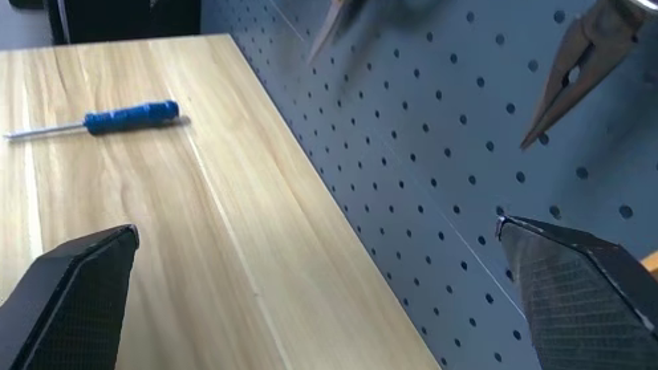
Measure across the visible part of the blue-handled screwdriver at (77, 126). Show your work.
True size ≈ 15.2 cm
Edge pixels: (7, 138), (177, 110)
Size in pixels = √((177 - 7)² + (138 - 110)²) = 172 px
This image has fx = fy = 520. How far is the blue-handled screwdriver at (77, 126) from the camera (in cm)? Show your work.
Distance = focal length · true size / size in pixels = 520 · 15.2 / 172 = 46.0 cm
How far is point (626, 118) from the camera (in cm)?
20.6
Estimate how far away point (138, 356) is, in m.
0.32
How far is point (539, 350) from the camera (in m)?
0.09
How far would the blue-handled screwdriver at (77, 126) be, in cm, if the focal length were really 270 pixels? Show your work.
Distance = focal length · true size / size in pixels = 270 · 15.2 / 172 = 23.9 cm
